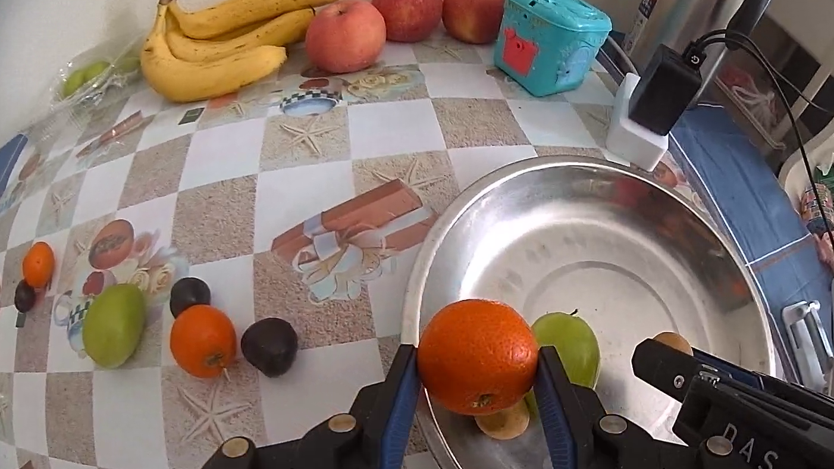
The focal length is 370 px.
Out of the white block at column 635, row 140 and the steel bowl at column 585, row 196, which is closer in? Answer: steel bowl
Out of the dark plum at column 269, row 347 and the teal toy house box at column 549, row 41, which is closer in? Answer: dark plum
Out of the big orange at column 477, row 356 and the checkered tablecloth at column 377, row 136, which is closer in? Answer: big orange
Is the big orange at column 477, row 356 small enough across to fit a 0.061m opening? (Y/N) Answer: Y
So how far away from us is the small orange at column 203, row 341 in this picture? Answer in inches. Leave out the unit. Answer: 5.2
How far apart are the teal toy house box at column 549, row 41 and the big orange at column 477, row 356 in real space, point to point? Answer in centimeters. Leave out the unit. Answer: 26.3
